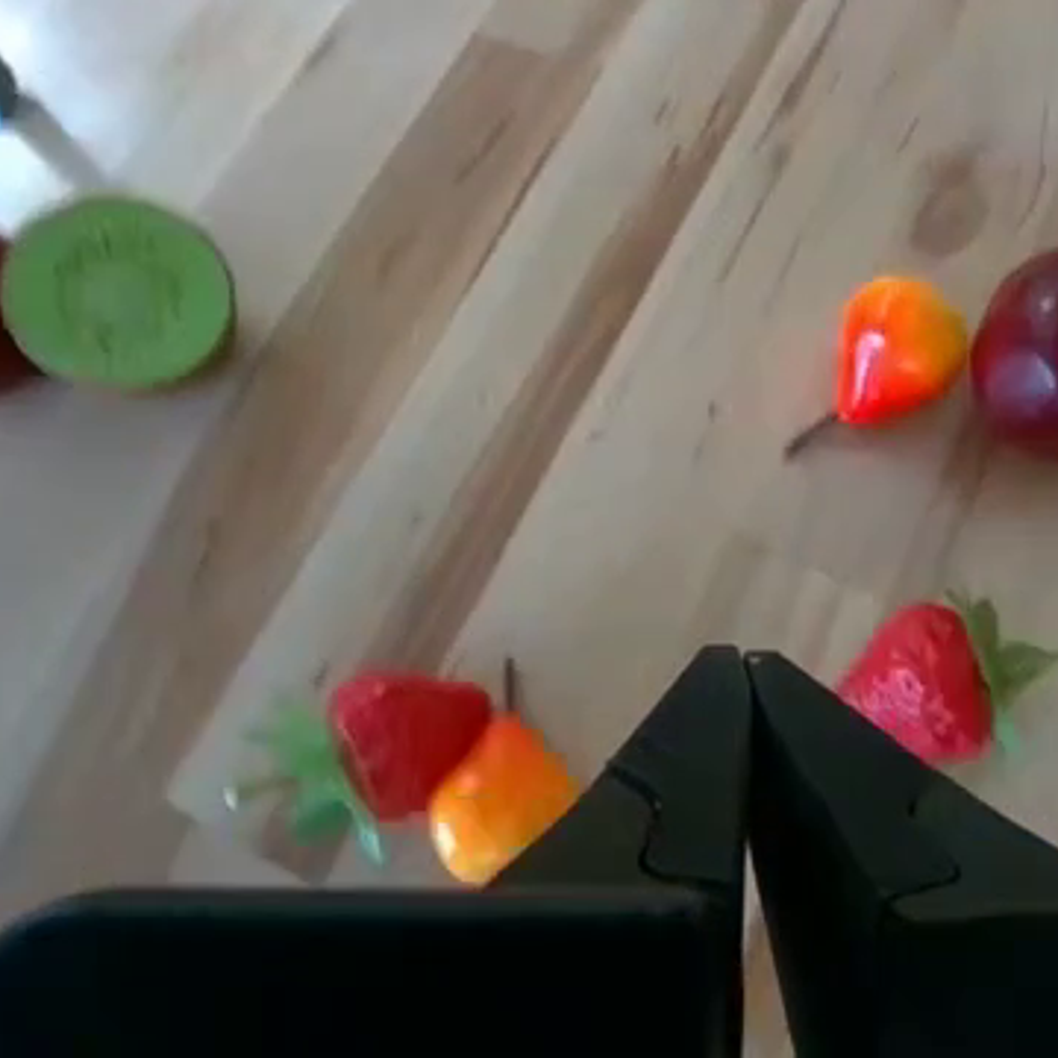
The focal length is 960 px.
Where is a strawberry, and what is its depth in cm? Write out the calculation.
Location: (936, 680)
Edges: (890, 617), (1008, 704)
Size in pixels = √((1008 − 890)² + (704 − 617)²) = 147 px
Actual size ≈ 2.8 cm
Distance from the camera = focal length × actual size / size in pixels = 960 × 2.8 / 147 = 18.3 cm
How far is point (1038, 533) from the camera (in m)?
0.225
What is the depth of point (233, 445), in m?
0.246
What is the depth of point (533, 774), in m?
0.191
